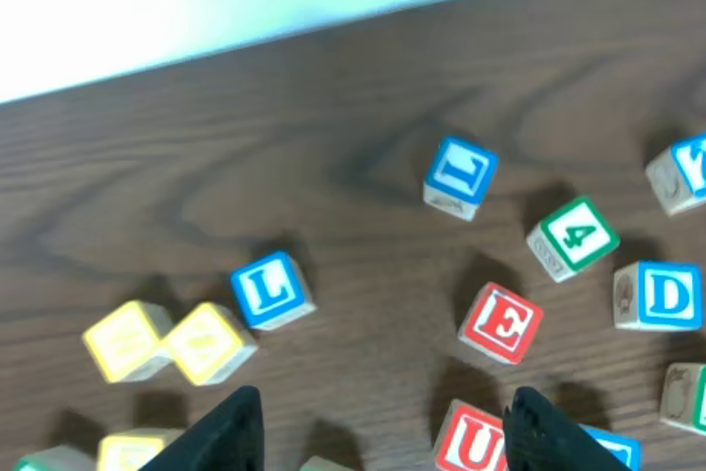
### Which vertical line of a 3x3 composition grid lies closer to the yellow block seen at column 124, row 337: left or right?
Left

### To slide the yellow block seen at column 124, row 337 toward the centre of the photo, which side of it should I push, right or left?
Left

